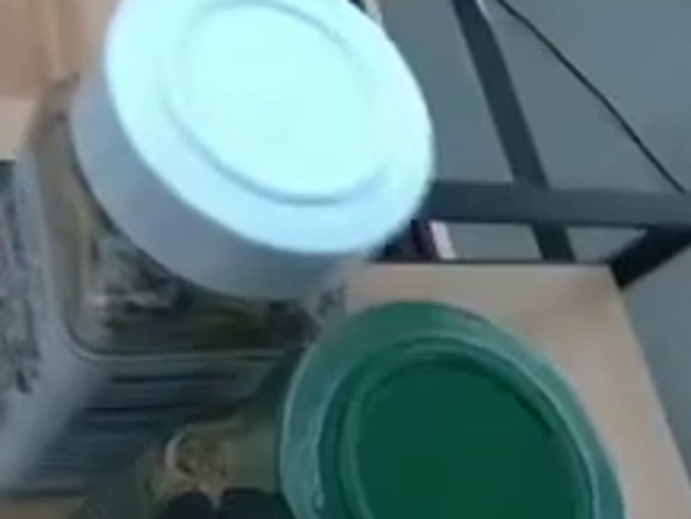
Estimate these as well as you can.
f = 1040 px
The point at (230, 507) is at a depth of 9.8 cm.
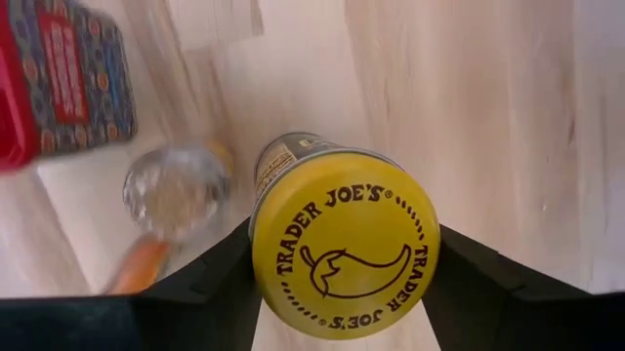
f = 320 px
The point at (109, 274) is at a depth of 18.2 cm.
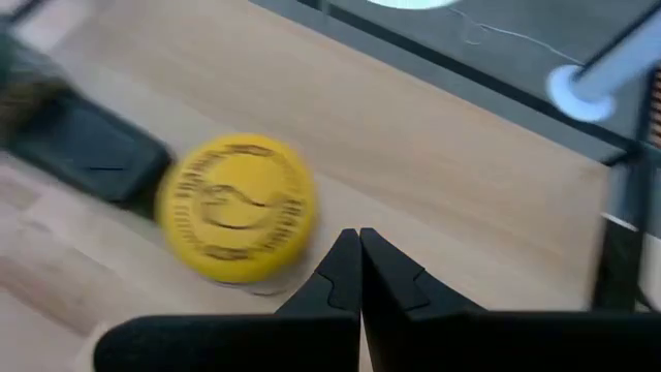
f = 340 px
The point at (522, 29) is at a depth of 160.9 cm.
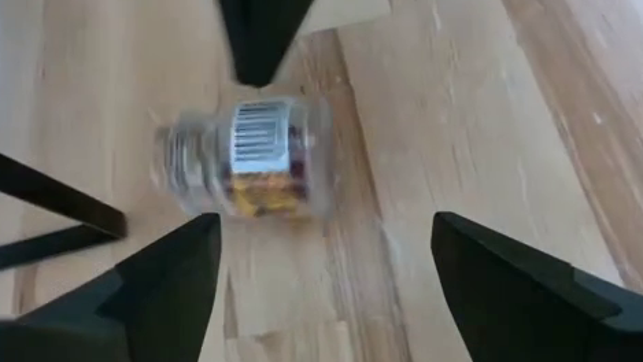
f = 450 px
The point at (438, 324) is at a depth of 15.0 cm.
